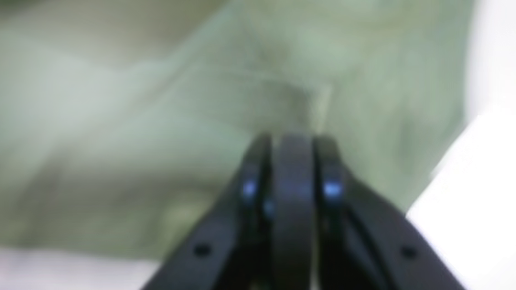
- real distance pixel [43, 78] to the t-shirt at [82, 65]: 1.7 cm
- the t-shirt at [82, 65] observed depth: 22.1 cm
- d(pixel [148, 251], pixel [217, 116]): 7.3 cm
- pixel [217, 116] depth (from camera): 21.7 cm
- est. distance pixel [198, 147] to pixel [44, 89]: 6.7 cm
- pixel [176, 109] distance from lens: 21.8 cm
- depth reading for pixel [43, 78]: 22.1 cm
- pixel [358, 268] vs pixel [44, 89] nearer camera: pixel [358, 268]
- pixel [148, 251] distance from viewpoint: 23.7 cm
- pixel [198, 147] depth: 21.8 cm
